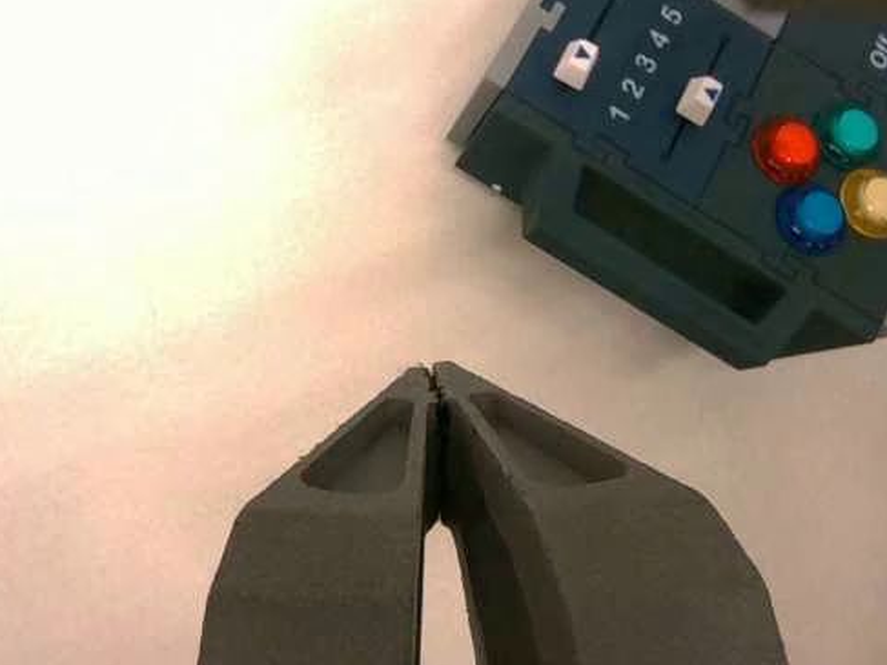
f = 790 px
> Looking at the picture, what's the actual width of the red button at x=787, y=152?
2.8 cm
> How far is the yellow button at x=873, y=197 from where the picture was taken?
35.2 cm
